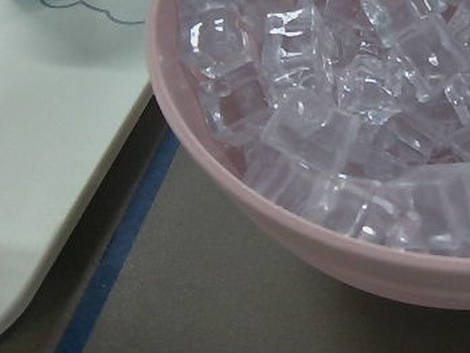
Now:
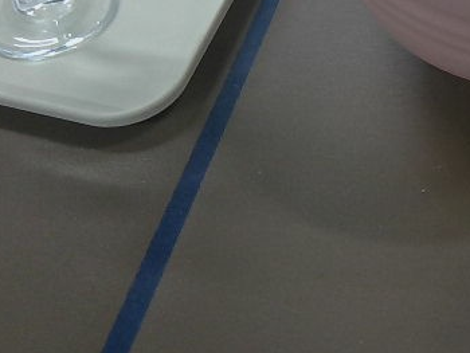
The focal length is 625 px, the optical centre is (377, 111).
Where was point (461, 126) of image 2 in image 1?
[388, 337]
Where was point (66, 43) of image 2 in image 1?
out of view
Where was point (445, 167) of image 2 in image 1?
out of view
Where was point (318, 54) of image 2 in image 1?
[213, 233]
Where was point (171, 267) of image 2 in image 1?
out of view
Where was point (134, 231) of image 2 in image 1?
out of view
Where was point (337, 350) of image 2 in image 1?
out of view
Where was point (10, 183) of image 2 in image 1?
out of view
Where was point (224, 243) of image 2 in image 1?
out of view
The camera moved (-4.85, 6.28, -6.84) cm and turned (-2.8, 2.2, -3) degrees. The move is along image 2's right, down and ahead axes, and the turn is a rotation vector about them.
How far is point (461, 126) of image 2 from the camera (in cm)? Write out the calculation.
Match in image 1: (388, 337)
Lens distortion: small
Corrected for the turn = (388, 337) rotated by (2.8, -2.2, 3) degrees = (353, 303)
Disparity in y = 303 - 126 = 177 px
Pixels from centre = 303 - 111 = 192 px
Depth = (focal length × move down - pixels from centre × move ahead) / disparity = (625 × 6.28 - 192 × (-6.84)) / 177 = (3925 - (-1313.28)) / 177 = 5238.28 / 177 = 29.6 cm
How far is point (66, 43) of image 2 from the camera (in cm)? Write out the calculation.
Match in image 1: out of view, so can't triangulate
Estimated depth ≈ 31.8 cm
